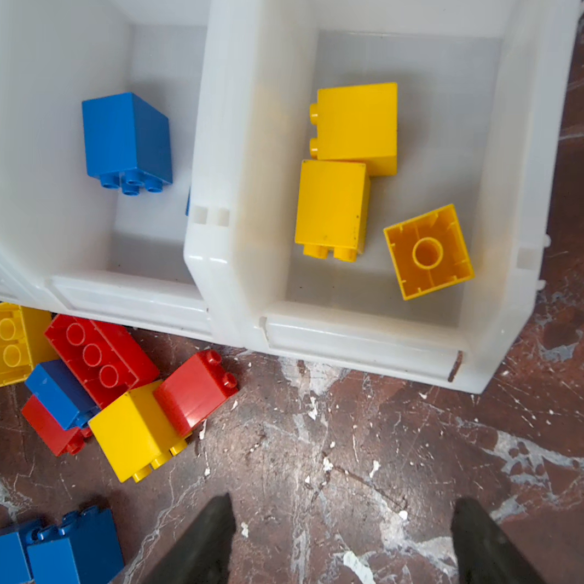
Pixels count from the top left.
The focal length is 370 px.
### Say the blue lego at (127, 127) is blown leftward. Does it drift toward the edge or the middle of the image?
the edge

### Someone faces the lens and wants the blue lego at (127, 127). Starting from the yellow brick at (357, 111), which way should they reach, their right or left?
right

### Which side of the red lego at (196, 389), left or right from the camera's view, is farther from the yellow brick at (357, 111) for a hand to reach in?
left

